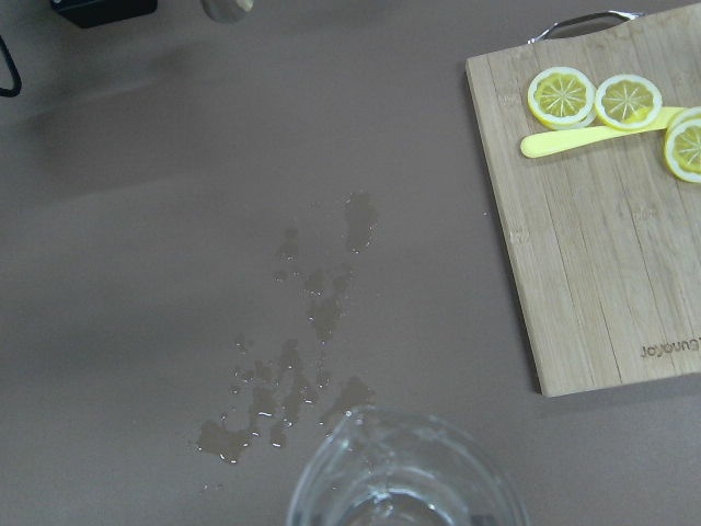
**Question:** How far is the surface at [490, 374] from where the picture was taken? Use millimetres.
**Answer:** About 465 mm

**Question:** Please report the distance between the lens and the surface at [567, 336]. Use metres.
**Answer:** About 0.444 m

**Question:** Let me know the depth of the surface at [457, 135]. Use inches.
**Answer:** About 19.9 in

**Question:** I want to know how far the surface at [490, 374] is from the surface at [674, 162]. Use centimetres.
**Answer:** About 24.8 cm

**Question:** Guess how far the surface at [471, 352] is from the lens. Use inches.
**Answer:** About 18.5 in

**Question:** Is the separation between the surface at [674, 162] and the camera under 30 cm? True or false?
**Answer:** False

